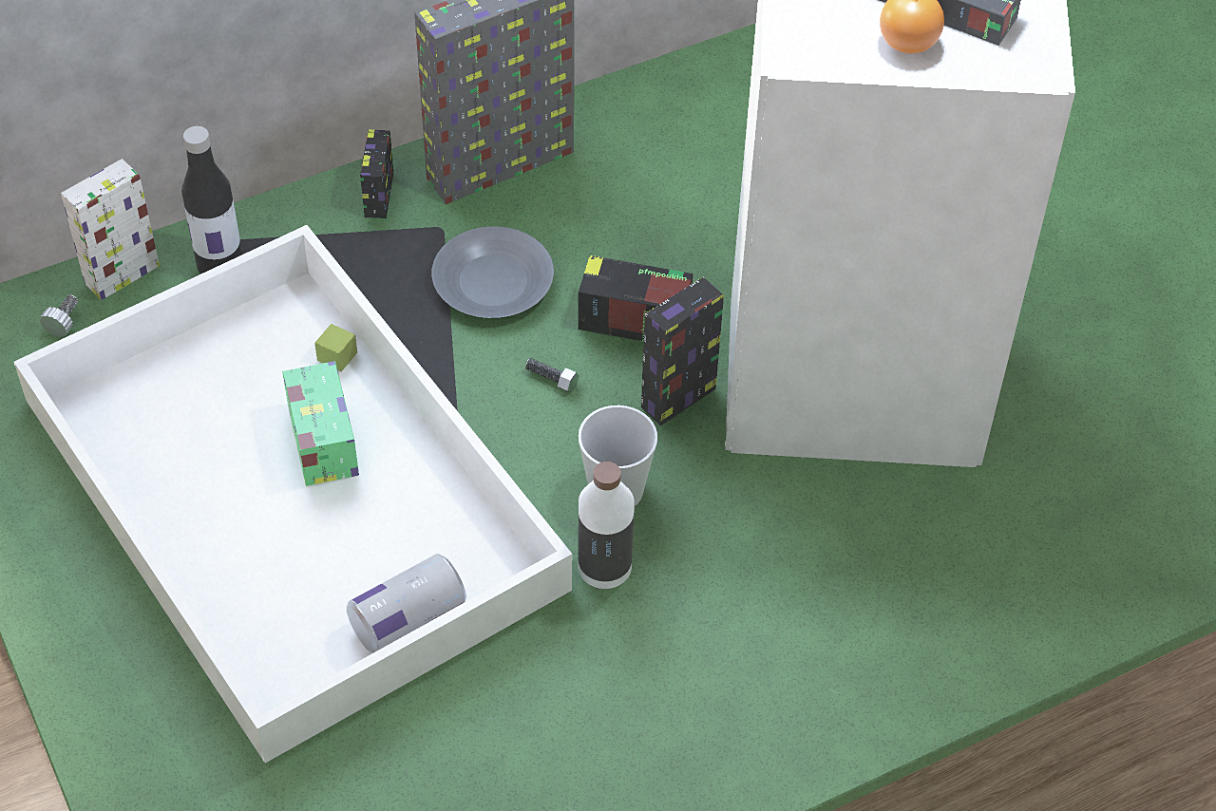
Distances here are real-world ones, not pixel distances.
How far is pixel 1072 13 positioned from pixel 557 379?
3.282 feet

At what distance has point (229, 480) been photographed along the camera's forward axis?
8.530 feet

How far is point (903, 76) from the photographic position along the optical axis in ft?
7.085

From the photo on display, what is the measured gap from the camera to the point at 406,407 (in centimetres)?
267.1

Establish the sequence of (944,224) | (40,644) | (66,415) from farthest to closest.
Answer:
(66,415)
(40,644)
(944,224)

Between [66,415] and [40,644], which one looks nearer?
[40,644]

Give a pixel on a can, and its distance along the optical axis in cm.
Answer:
(406, 602), 242.6 cm

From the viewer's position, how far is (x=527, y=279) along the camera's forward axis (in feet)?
9.185

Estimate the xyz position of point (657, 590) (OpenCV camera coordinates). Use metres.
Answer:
(0.057, 0.212, 2.519)

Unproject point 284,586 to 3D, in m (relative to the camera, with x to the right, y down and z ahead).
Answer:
(-0.370, 0.207, 2.510)

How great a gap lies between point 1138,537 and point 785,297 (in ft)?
1.750

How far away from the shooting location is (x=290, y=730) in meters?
2.357

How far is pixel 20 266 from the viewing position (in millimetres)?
3030

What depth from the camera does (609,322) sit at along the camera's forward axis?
8.960 ft

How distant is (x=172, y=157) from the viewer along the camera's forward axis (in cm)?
301.4

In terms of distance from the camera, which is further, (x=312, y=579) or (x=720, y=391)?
(x=720, y=391)

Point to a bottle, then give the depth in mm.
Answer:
(605, 528), 2423 mm

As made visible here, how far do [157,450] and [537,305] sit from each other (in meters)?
0.509

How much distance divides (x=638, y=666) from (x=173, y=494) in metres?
0.594
